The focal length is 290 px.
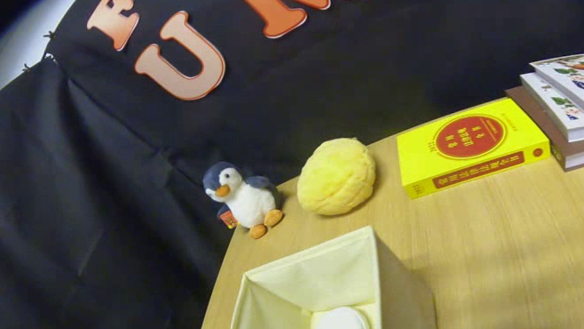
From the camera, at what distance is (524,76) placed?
461 mm

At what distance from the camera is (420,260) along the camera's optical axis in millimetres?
367

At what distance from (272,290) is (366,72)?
610 millimetres

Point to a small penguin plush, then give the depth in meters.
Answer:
(244,199), 0.700 meters

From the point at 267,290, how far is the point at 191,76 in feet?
2.524

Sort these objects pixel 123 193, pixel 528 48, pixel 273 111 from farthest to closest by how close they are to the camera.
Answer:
pixel 123 193 → pixel 273 111 → pixel 528 48

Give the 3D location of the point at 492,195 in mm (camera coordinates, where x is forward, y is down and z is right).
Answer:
(371, 38, 304)

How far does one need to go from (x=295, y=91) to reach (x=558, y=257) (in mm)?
738

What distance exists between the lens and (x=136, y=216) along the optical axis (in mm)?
1022

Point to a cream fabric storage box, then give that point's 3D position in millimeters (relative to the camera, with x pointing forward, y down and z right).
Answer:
(404, 322), at (199, 151, 93)

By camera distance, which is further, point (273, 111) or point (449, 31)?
point (273, 111)

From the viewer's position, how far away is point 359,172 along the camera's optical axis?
0.519m

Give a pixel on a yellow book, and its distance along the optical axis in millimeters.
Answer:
(471,146), 434 millimeters

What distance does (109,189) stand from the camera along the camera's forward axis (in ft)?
3.252

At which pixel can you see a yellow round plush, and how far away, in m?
(336, 176), 0.521 m

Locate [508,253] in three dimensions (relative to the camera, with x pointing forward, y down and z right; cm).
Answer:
(27.9, 11.6, 27.3)

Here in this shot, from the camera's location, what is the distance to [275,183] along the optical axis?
107.1cm

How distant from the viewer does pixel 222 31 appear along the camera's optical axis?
28.09 inches

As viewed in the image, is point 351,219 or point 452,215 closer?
point 452,215

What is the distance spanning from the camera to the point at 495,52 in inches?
20.70

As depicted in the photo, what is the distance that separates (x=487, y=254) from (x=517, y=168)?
19.1 centimetres
